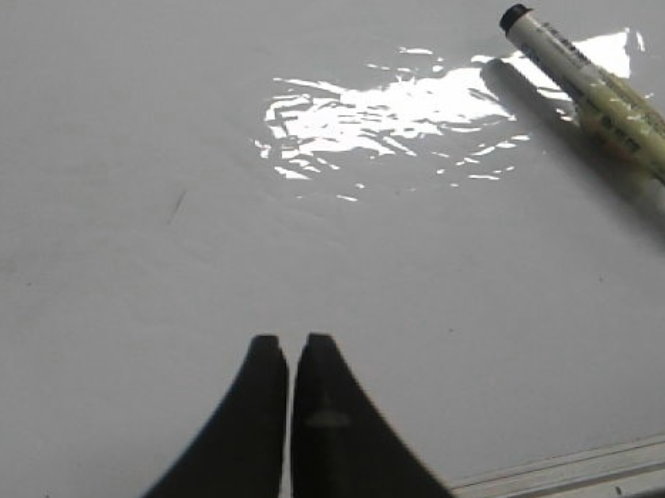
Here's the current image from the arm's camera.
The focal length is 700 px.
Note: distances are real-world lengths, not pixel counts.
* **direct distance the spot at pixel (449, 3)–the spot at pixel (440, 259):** 125 mm.
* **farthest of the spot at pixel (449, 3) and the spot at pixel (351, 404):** The spot at pixel (449, 3).
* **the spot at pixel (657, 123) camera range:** 274 mm.
